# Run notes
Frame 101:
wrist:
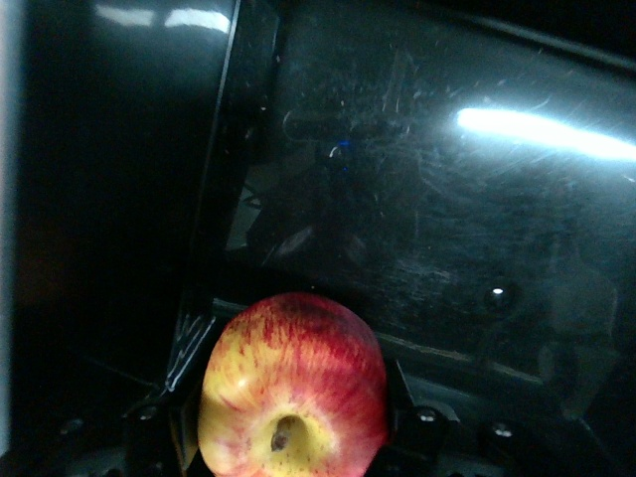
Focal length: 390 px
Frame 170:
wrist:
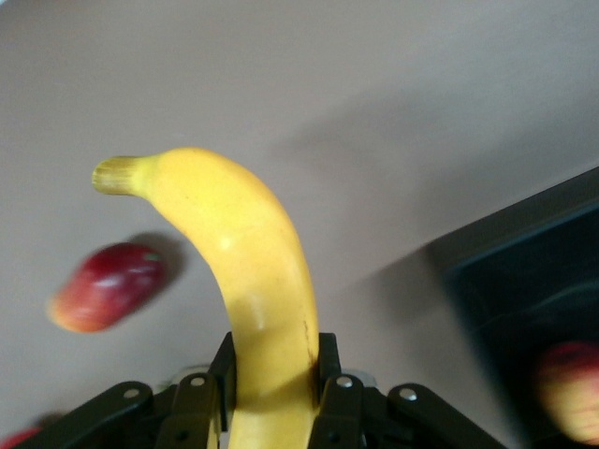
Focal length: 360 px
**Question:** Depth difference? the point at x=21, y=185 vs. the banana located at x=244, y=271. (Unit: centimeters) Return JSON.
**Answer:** {"result_cm": 23.8}

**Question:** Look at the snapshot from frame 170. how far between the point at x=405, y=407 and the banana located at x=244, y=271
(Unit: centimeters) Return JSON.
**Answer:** {"result_cm": 6.7}

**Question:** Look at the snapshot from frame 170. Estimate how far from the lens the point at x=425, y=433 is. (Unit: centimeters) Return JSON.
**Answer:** {"result_cm": 9.6}

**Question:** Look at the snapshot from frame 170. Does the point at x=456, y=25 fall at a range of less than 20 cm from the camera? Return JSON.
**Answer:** {"result": false}

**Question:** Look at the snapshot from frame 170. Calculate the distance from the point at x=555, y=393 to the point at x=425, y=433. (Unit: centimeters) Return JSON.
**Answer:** {"result_cm": 26.1}

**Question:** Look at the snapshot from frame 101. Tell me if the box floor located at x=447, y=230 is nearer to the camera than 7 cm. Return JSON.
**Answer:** {"result": false}

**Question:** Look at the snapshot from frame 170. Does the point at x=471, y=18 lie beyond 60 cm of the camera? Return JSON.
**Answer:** {"result": false}

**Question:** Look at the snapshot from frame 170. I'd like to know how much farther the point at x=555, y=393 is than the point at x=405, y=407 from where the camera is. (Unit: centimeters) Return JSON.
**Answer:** {"result_cm": 17.9}

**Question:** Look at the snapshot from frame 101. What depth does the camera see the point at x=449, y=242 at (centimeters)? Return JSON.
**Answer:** {"result_cm": 17.6}

